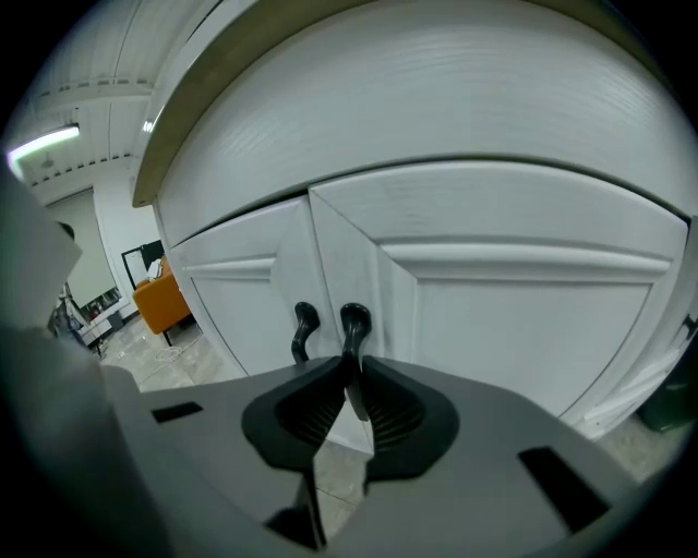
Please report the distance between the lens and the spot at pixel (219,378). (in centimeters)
68.0 centimeters
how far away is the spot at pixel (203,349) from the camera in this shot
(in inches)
35.4 inches
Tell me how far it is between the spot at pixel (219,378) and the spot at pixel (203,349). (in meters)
0.409 meters
